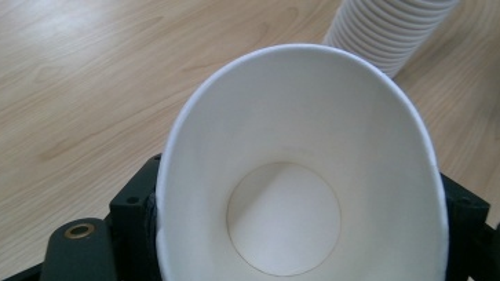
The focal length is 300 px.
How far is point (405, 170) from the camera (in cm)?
8.1
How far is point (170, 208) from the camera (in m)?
0.07
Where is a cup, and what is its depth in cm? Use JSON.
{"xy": [303, 207], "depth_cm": 13.6}
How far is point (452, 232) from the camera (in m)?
0.07
